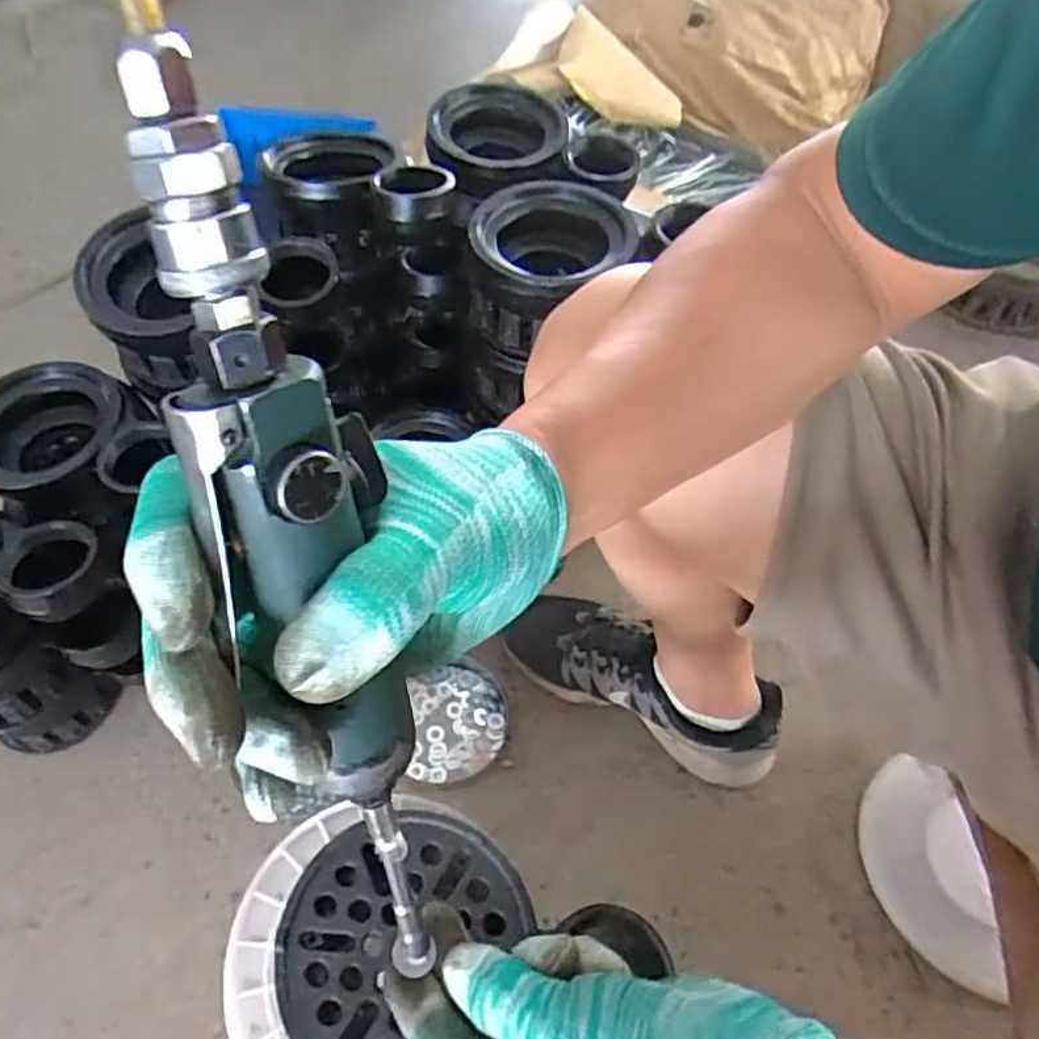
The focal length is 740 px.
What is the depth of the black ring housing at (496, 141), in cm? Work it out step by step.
Edge pixels: (424, 141), (568, 141)
Physical size ~ 15.0 cm
Size in pixels = 568 - 424 = 144 px
Distance = focal length * physical size / size in pixels = 740 * 15.0 / 144 = 77.1 cm
